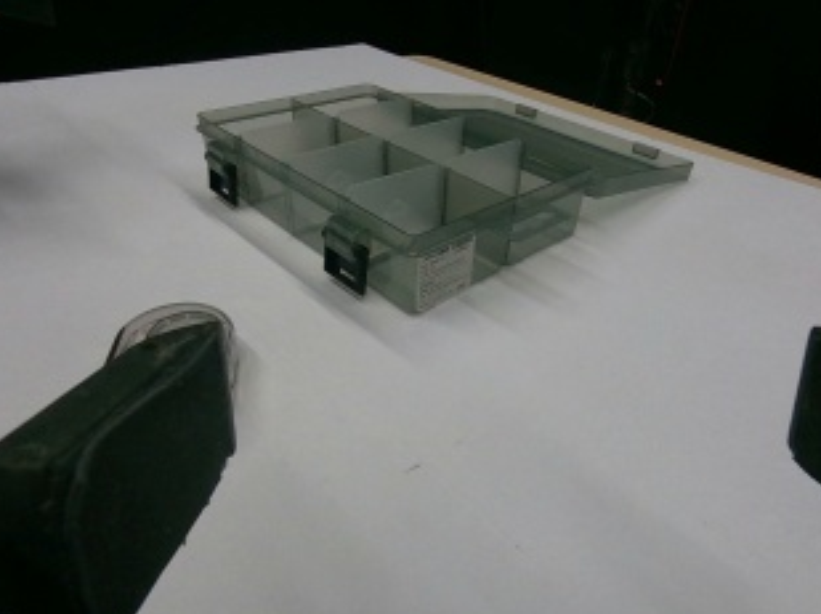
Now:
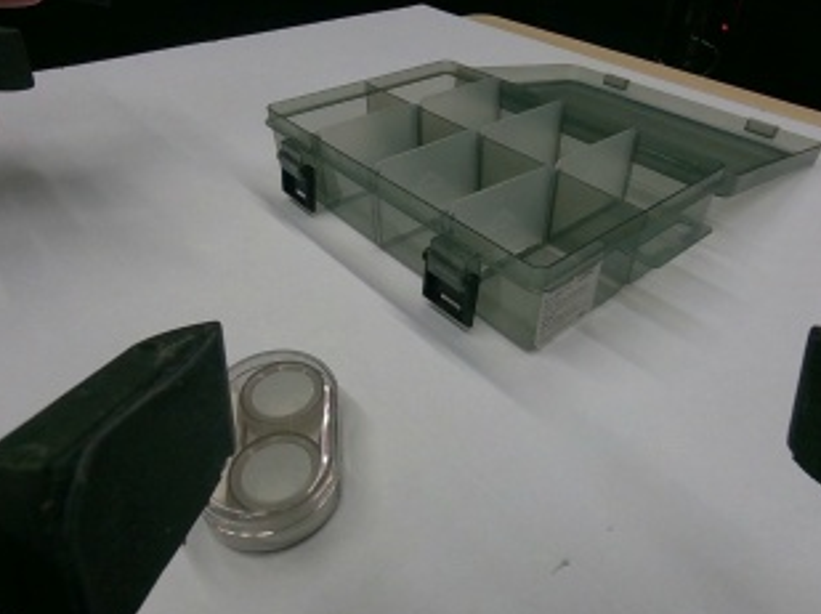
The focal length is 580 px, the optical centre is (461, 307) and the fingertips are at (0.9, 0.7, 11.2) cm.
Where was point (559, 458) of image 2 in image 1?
[425, 393]
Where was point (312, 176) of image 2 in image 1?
[234, 173]
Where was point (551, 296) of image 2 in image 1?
[427, 262]
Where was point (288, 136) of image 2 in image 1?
[215, 139]
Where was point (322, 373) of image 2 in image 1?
[221, 320]
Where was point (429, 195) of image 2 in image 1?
[331, 183]
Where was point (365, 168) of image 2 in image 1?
[278, 163]
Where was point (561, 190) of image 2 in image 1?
[452, 185]
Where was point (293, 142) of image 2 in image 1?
[219, 143]
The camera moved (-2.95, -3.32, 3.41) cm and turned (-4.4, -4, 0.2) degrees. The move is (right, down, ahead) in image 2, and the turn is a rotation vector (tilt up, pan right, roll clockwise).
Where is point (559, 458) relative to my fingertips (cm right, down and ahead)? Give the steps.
Match in image 1: (425, 393)
Lens distortion: small
With the camera's turn undone = (425, 393) rotated by (4.4, 4, -0.2) degrees = (466, 348)
Disparity in y = 348 − 458 = -110 px
Pixels from centre = 348 − 307 = 41 px
Depth = (focal length × move down − pixels from centre × move ahead) / disparity = (580 × (-3.32) − 41 × 3.41) / (-110) = (-1925.6 − 139.81) / (-110) = -2065.41 / (-110) = 18.8 cm
Right of the camera = (x − centre x) × depth / focal length = (559 − 461) × 18.8 / 580 = 3.2 cm
Down from the camera = (y − centre y) × depth / focal length = (458 − 307) × 18.8 / 580 = 4.9 cm
From the fingertips = (right, down, depth) − fingertips = (3.2, 4.9, 18.8) − (0.9, 0.7, 11.2) = (2.3, 4.2, 7.6) cm
Would closing now pinch that exact spot? no
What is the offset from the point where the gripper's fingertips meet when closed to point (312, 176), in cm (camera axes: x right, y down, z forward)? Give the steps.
Match in image 1: (234, 173)
Lens distortion: small
With the camera's turn undone = (234, 173) rotated by (4.4, 4, -0.2) degrees = (275, 130)
Disparity in y = 130 − 176 = -46 px
Pixels from centre = 130 − 307 = -177 px
Depth = (focal length × move down − pixels from centre × move ahead) / disparity = (580 × (-3.32) − (-177) × 3.41) / (-46) = (-1925.6 − (-603.57)) / (-46) = -1322.03 / (-46) = 28.7 cm
Right of the camera = (x − centre x) × depth / focal length = (312 − 461) × 28.7 / 580 = -7.4 cm
Down from the camera = (y − centre y) × depth / focal length = (176 − 307) × 28.7 / 580 = -6.5 cm
From the fingertips = (right, down, depth) − fingertips = (-7.4, -6.5, 28.7) − (0.9, 0.7, 11.2) = (-8.3, -7.2, 17.5) cm
Would closing now pinch that exact spot? no
